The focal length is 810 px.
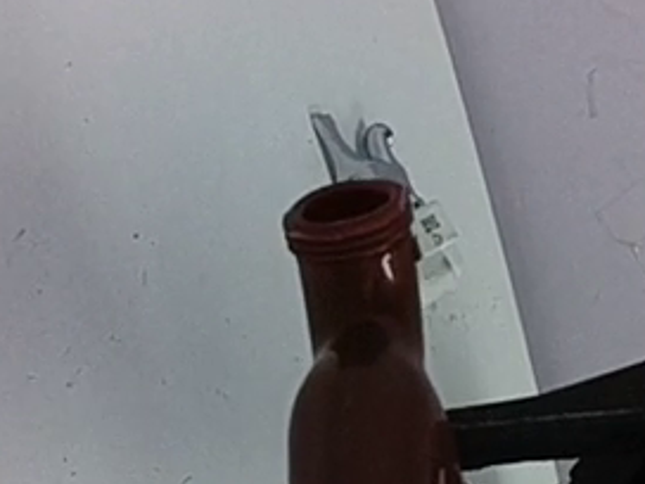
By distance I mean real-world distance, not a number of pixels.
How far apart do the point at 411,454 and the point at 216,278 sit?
12.17 inches

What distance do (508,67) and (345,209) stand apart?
2.135ft

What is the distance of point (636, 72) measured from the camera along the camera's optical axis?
0.663 meters

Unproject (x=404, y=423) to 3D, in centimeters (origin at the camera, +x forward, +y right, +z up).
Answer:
(9.8, 1.0, -2.2)

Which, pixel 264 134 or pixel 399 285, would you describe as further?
pixel 264 134

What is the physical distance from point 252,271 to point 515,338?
334 mm

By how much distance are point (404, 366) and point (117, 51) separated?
31.7cm

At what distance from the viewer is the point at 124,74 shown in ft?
1.250

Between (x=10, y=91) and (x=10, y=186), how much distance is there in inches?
1.67

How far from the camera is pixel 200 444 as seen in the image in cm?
35.7

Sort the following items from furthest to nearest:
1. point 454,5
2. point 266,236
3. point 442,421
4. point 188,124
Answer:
point 454,5, point 266,236, point 188,124, point 442,421

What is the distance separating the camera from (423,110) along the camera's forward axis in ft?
2.112

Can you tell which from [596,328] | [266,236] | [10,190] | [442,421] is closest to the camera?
[442,421]

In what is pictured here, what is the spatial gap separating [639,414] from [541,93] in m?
0.610

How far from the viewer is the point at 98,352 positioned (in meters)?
0.326

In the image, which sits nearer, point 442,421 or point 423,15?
point 442,421

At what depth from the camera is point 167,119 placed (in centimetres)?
39.8

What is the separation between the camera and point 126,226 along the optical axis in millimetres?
358

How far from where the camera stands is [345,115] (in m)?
0.542

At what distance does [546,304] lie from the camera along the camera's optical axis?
71.7 cm

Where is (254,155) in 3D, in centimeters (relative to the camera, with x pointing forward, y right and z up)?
(44.9, -3.8, 4.8)

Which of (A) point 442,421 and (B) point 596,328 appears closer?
(A) point 442,421

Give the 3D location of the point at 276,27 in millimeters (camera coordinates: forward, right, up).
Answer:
(500, -30, 136)
